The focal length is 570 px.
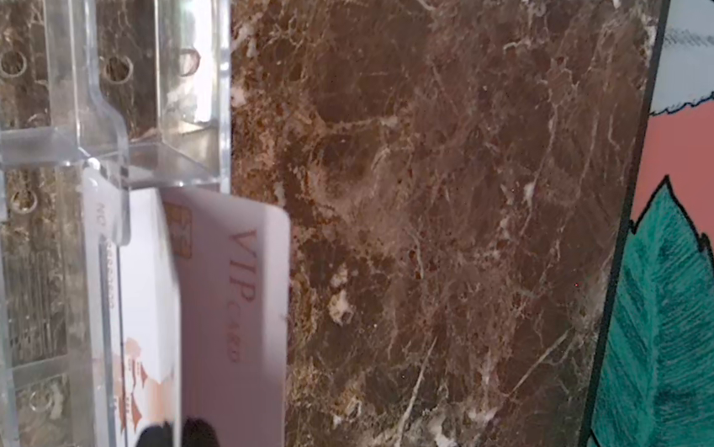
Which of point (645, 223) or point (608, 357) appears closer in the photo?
point (645, 223)

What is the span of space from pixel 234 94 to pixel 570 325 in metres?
0.24

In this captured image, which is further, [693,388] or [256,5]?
[693,388]

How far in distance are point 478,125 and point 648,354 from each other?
0.662 feet

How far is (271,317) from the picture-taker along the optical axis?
122 millimetres

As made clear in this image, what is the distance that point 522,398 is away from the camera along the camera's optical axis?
1.224 feet

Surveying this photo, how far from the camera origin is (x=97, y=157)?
0.12m

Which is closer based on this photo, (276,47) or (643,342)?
(276,47)

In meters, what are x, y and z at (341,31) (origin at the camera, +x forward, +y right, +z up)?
(0.232, -0.007, 0.072)

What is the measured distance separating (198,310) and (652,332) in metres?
0.35

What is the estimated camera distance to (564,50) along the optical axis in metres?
0.30

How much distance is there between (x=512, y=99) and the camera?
295 mm

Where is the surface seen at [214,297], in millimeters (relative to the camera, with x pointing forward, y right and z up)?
(125, -31, -15)

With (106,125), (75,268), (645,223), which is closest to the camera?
(106,125)

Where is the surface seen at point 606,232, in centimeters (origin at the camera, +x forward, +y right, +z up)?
(36.3, 12.3, 0.0)

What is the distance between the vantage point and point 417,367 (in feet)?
1.05

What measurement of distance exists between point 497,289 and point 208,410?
0.22 metres

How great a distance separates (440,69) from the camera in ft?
0.87

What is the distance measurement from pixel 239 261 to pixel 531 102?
0.716 feet

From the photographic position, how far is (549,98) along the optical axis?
0.31 m

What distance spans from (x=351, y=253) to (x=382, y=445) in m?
0.10

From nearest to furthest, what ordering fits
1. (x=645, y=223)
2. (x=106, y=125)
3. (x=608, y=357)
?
(x=106, y=125), (x=645, y=223), (x=608, y=357)

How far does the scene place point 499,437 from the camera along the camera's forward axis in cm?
37.4
